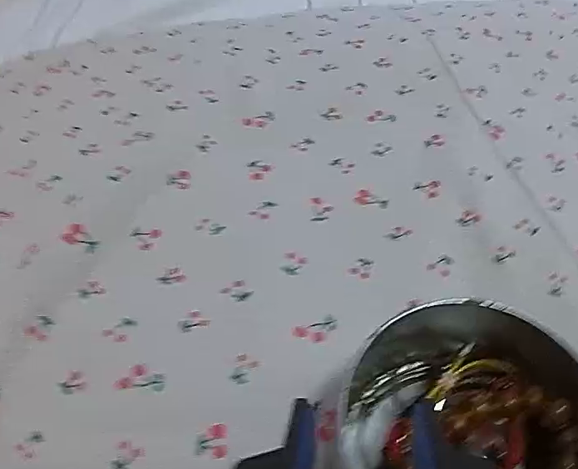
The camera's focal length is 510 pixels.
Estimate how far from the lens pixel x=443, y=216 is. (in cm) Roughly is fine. 27
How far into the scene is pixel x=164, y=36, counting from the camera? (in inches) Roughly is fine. 16
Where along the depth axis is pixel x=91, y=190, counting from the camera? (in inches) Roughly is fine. 11
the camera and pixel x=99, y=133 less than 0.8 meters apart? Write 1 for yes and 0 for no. 1
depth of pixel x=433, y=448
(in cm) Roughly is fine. 9
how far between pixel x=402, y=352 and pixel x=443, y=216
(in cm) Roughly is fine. 11
